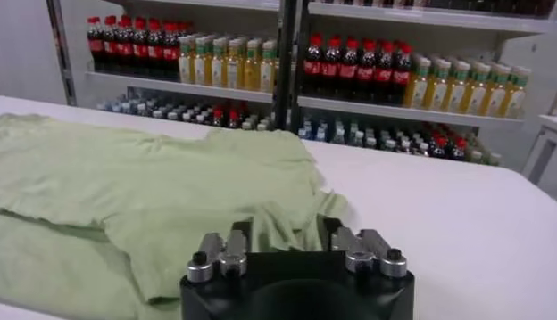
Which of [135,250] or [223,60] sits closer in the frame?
[135,250]

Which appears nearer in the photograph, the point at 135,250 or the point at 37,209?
the point at 135,250

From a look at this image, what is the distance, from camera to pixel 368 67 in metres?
1.177

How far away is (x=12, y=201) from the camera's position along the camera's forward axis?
0.313 metres

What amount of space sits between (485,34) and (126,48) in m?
1.620

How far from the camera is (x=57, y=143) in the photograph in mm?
455

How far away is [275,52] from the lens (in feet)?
4.100

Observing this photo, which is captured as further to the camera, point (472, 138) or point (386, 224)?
point (472, 138)

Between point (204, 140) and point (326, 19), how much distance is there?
3.659 ft

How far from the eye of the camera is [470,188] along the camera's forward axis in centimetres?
43.7

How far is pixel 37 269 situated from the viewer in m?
0.241

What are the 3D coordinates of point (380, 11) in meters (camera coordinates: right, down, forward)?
(0.376, -0.548, 1.085)

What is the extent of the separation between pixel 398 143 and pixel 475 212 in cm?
98.1

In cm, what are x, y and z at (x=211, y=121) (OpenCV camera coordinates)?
(-31.7, -18.1, 139.6)

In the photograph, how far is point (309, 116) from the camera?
4.844ft

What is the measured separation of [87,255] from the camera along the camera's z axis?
259 millimetres

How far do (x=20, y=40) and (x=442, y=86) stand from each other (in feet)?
8.644

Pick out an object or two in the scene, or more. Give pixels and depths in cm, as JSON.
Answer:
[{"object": "shirt", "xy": [125, 182], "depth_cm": 37.3}]
